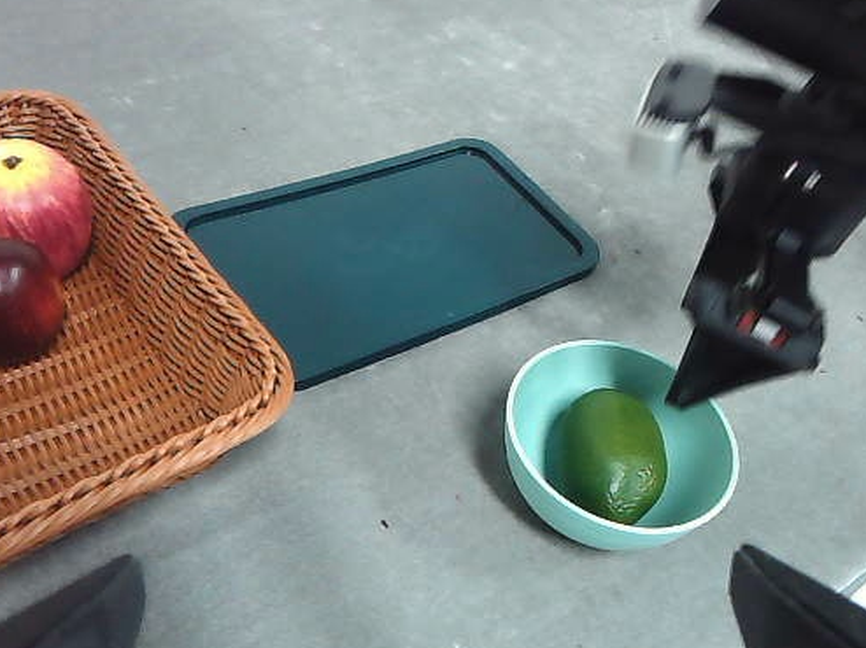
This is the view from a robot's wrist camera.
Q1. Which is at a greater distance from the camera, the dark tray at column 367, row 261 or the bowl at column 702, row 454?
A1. The dark tray.

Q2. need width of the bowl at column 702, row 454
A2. 4.8 inches.

